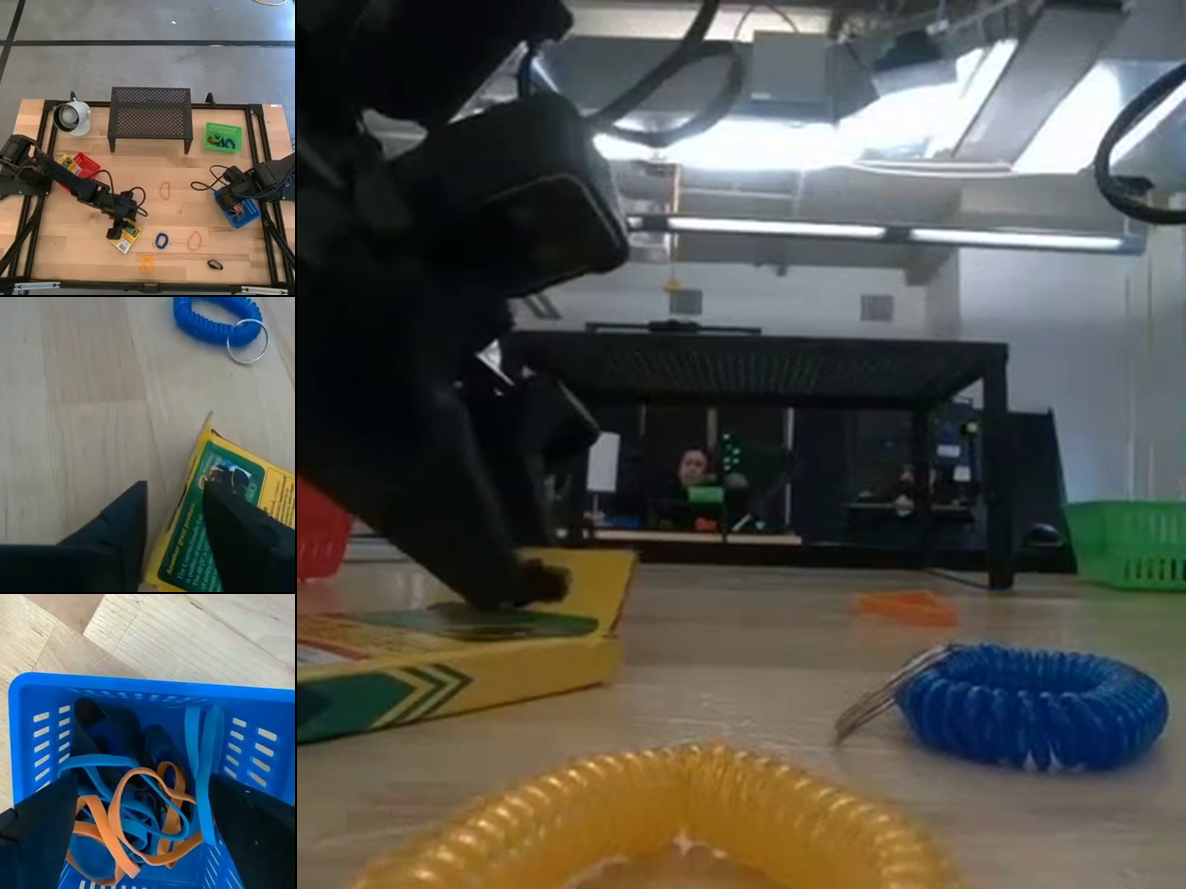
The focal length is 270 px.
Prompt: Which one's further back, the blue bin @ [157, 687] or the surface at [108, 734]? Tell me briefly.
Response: The surface at [108, 734], it's more distant.

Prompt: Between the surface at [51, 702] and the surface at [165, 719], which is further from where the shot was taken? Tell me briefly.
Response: The surface at [165, 719] is deeper.

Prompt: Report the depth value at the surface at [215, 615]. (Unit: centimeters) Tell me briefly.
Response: The surface at [215, 615] sits about 14.5 centimeters away.

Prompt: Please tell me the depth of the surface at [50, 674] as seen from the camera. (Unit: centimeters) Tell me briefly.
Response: 9.6 centimeters from the camera.

